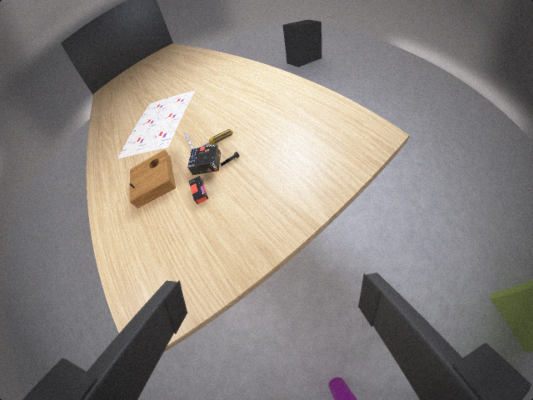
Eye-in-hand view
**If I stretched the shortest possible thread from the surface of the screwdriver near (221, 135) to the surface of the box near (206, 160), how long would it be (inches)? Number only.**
0.5

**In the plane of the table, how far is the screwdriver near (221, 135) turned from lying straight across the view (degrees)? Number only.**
29

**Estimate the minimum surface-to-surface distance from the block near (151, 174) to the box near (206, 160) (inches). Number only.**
1.8

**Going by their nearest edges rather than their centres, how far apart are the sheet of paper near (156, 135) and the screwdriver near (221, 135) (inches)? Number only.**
3.7

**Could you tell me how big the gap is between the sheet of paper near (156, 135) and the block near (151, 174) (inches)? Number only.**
1.8

